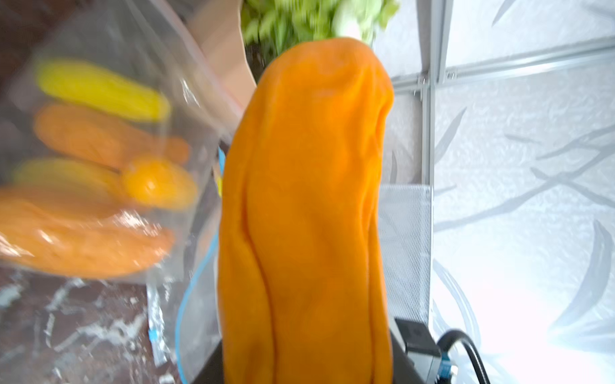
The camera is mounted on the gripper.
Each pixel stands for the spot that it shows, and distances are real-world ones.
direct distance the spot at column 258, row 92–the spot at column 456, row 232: 66.2 centimeters
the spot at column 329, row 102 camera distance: 6.9 centimeters
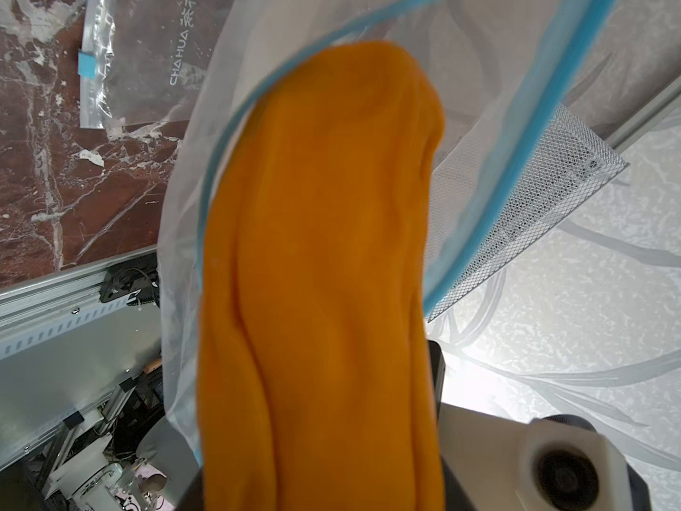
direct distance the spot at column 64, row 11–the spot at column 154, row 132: 12.2 centimeters
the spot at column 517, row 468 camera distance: 13.3 centimeters
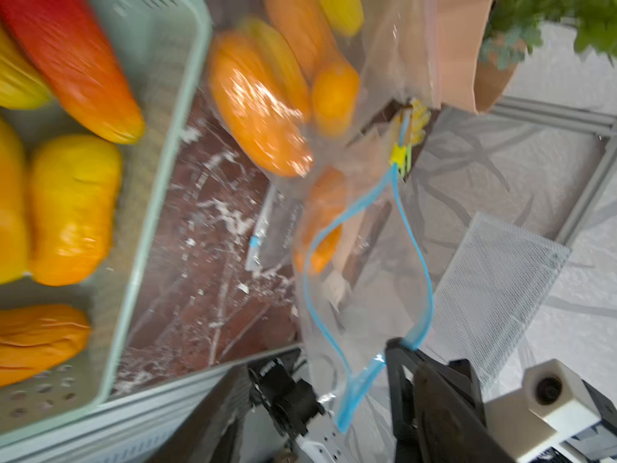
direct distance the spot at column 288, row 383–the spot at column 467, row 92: 56.5 centimeters
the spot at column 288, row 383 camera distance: 54.3 centimeters
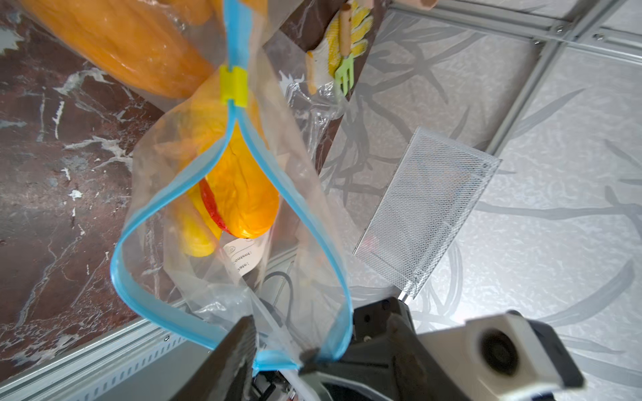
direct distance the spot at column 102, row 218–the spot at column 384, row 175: 60.8 centimeters
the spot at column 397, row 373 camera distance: 8.2 centimeters
